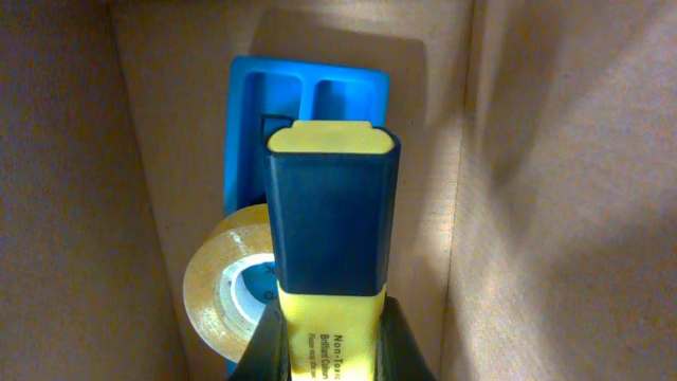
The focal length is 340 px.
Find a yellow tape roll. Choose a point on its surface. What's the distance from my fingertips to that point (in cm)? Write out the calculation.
Where the fingertips would meet: pixel (334, 315), depth ≈ 9.5 cm
Yellow tape roll: pixel (224, 310), depth ≈ 11.3 cm
Ahead = object depth − fingertip depth = 11.3 − 9.5 = 1.8 cm
Right of the fingertips ≈ -3.6 cm
Down from the fingertips ≈ 0.5 cm
Straight-line distance = √(ahead² + right² + down²) = √(1.8² + (-3.6)² + 0.5²) = 4.1 cm
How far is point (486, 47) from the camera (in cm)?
11.7
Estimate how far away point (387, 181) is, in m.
0.060
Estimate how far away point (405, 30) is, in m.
0.126
